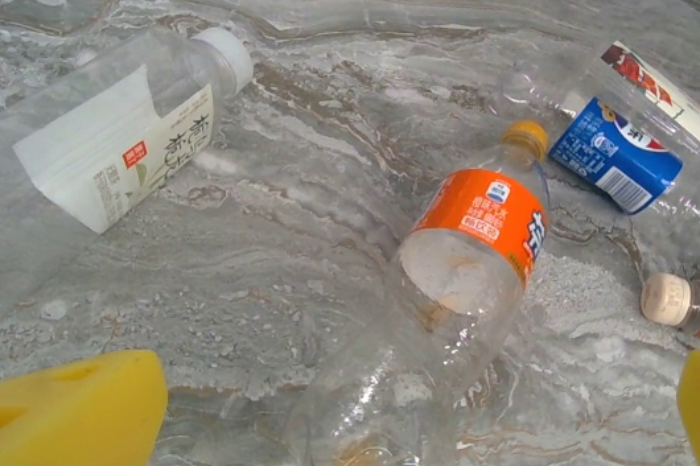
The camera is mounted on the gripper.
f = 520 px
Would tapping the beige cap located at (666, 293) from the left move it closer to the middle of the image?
no

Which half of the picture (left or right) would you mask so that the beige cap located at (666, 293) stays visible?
left

